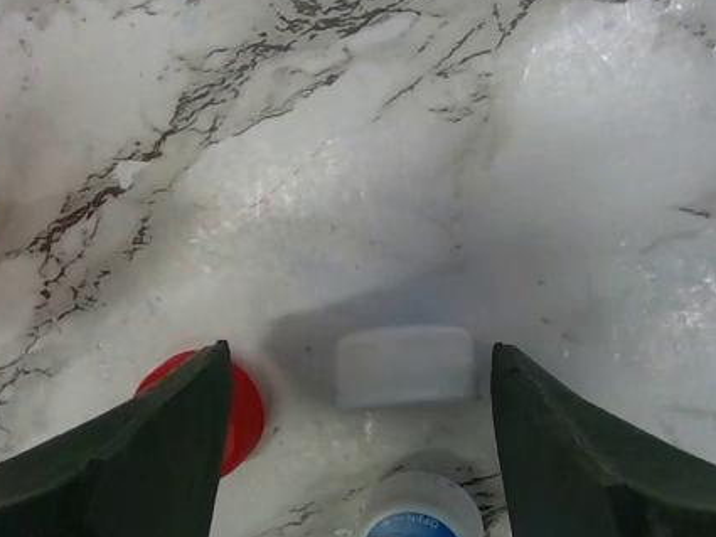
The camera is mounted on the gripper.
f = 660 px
- Does the gap between the lens and point (157, 403) exceed 2.7 inches?
- Yes
- what is distance of point (464, 184) to the camera
- ~6 inches
- If I'm looking through this camera, how far away is point (229, 399)?
- ~6 inches
- camera to point (459, 7) distance pls
- ~6 inches
- What is the distance between the camera and point (420, 194)?
- ~6 inches
